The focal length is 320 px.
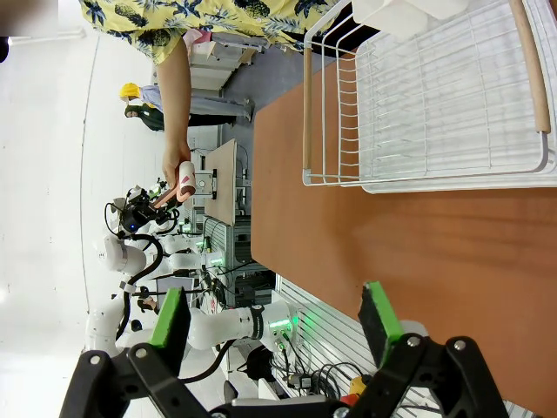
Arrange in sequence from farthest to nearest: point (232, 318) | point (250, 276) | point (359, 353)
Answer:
point (250, 276) → point (232, 318) → point (359, 353)

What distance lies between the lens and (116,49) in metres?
3.272

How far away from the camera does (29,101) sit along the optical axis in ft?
9.343

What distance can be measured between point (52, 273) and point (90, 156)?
149.5cm

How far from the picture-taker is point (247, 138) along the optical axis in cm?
350.2

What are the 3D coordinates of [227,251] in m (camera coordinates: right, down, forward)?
(-0.368, 0.257, 2.221)

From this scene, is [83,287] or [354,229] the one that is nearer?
[354,229]

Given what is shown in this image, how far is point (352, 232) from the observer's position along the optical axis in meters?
0.679

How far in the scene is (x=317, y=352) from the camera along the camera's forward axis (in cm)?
98.1

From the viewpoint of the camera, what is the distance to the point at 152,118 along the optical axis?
287.8 cm

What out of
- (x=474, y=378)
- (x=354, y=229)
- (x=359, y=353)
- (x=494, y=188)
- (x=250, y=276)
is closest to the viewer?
(x=474, y=378)

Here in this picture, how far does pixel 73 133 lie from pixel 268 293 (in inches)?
115.43

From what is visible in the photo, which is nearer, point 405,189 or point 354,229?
point 405,189

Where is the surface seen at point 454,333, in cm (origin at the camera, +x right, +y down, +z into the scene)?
(27.1, 18.3, 41.0)

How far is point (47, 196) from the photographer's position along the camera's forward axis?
119.26 inches

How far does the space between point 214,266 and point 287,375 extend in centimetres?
154.0

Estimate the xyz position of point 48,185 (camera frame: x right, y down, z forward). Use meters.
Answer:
(-2.743, -0.358, 3.031)

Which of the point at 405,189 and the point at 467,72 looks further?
the point at 405,189

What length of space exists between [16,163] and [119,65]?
1.781 metres

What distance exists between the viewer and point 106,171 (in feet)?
10.915

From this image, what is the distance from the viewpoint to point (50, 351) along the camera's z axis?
9.282 ft

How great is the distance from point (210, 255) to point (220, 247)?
0.275m

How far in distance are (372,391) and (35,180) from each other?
414.4cm
